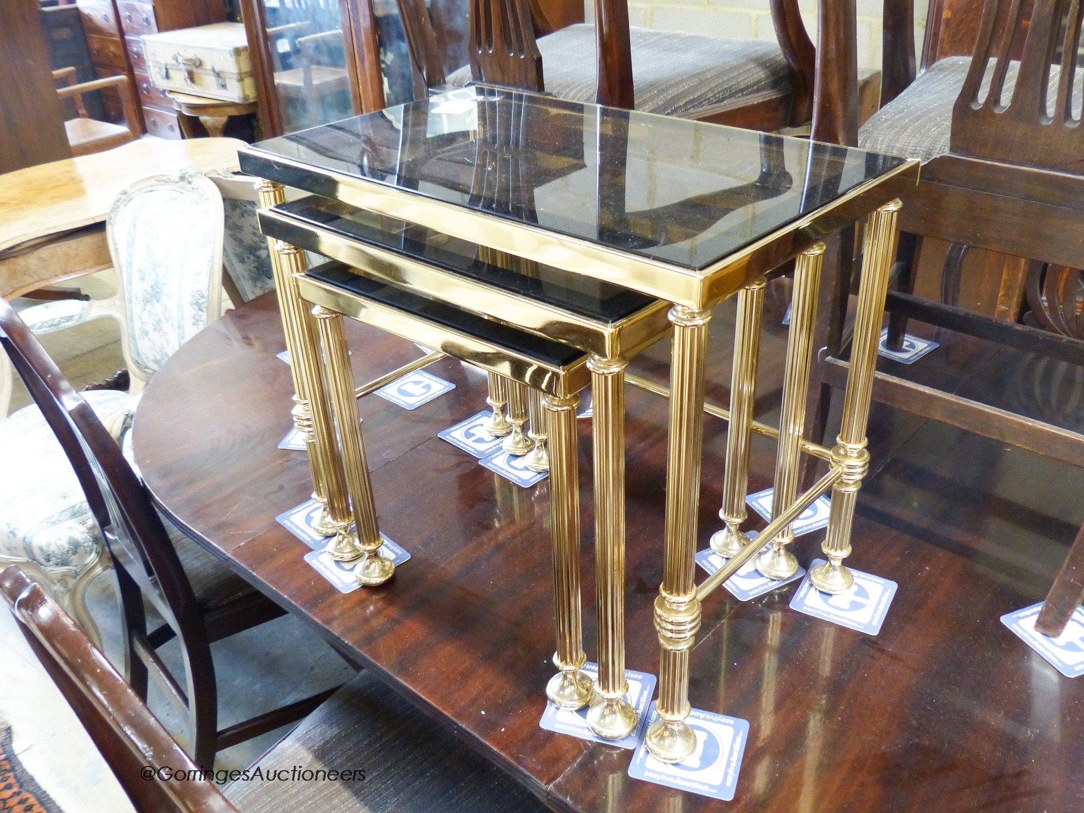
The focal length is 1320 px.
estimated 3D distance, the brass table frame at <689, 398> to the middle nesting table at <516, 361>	0.6 ft
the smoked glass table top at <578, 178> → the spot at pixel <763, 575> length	1.9 ft
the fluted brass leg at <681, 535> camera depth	4.2 ft
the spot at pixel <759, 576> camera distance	5.5 ft
